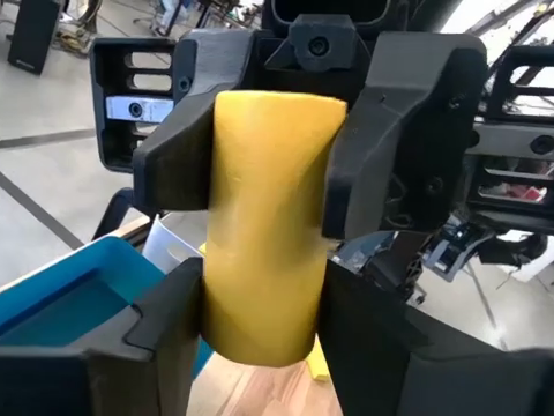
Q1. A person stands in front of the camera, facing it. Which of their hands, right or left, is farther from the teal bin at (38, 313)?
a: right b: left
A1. b

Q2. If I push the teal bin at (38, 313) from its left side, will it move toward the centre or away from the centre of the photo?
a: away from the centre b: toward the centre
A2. b

